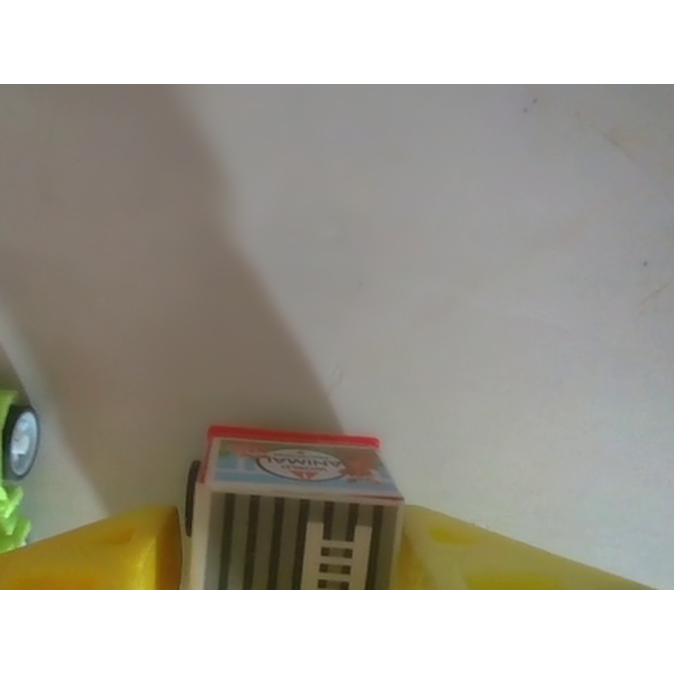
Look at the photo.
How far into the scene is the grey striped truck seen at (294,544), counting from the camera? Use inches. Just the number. 3.0
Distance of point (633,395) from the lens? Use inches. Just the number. 4.6
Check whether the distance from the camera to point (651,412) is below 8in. yes
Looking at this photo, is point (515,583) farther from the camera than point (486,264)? no
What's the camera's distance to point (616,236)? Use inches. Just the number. 4.5
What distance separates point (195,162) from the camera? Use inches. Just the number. 4.1
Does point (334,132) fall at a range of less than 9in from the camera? yes
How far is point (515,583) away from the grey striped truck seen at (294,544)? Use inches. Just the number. 1.0
